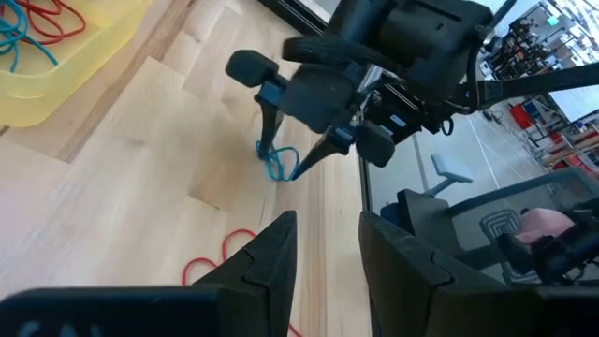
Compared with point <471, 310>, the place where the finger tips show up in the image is higher.
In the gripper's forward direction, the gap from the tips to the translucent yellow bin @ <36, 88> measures 9.5 centimeters.
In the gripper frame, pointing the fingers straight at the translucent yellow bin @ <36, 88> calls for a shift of 17.5 centimeters left and 4.0 centimeters up.
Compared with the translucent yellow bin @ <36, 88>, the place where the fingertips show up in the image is lower.
